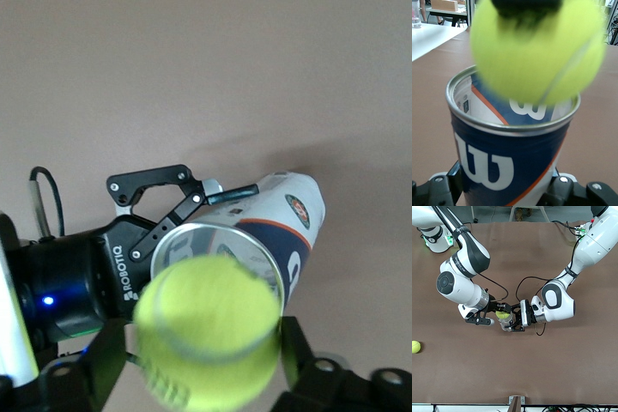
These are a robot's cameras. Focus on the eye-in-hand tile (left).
how far apart the ball seen at (210, 330) and the surface at (192, 25)
Report lengths in cm.
33.0 cm
Pick the nearer of the surface at (185, 141) and the ball seen at (210, 330).
the ball seen at (210, 330)
For this photo, is the surface at (404, 339) or the surface at (45, 193) closer to the camera?
the surface at (404, 339)
Between the surface at (50, 208) and the surface at (217, 340), which is at greater depth?
the surface at (50, 208)
Estimate the true distance between the surface at (50, 208) and the surface at (273, 157). Report lengths in cm.
36.5 cm
From the surface at (217, 340), how far is the surface at (45, 193), in cm?
47.4 cm
At what distance from the camera does the surface at (273, 157) appear, in cm?
35.3 cm
Does the surface at (192, 25) fall at a range of less than 90 cm from the camera? Reply YES or NO.
YES
